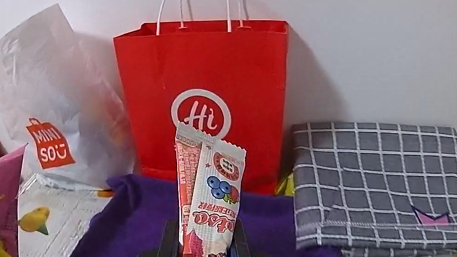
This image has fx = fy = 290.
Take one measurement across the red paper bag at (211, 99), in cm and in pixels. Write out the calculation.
Real size ≈ 21.9 cm
Endpoints: (124, 91), (283, 107)
Apparent size = √((283 − 124)² + (107 − 91)²) = 160 px
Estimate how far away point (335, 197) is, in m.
0.371
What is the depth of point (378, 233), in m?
0.320
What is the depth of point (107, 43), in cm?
46.4
